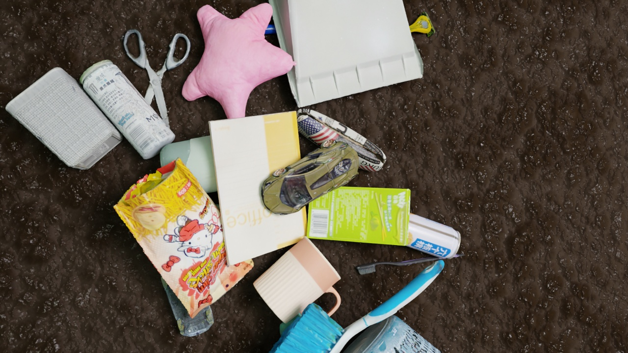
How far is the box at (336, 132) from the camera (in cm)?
71.8
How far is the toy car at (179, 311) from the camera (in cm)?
67.4
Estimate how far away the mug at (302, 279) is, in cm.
67.7
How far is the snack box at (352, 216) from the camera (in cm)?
69.4
